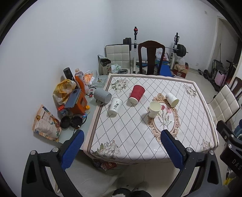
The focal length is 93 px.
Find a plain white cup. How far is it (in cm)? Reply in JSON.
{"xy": [172, 99], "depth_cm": 55.6}
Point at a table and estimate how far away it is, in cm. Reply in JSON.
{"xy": [128, 136], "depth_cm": 48.6}
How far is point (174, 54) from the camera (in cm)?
185.8
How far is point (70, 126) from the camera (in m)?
0.55
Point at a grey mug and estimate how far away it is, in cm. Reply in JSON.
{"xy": [102, 96], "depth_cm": 59.8}
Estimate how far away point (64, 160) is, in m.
0.06
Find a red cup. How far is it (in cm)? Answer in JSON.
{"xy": [136, 94], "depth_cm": 59.9}
